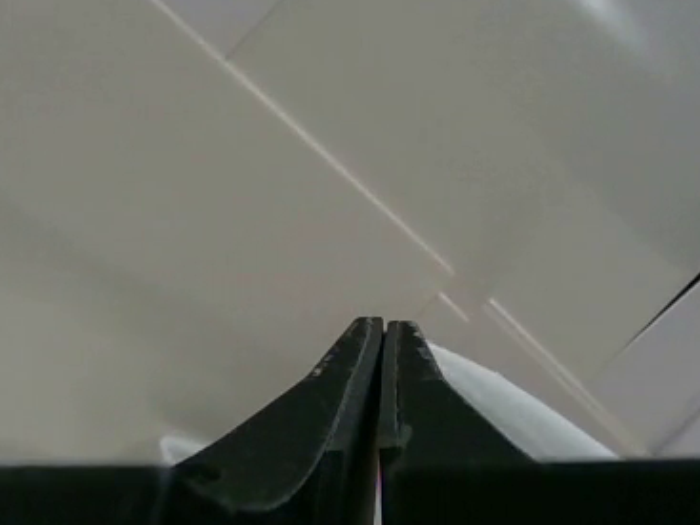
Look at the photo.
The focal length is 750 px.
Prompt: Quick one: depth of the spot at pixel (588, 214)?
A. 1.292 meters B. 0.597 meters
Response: A.

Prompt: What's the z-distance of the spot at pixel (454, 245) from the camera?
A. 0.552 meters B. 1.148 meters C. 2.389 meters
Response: B.

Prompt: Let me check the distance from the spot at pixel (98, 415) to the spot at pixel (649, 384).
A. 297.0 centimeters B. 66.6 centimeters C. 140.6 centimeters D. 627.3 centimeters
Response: C.

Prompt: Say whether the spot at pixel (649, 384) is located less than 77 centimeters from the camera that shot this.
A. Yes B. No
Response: B.

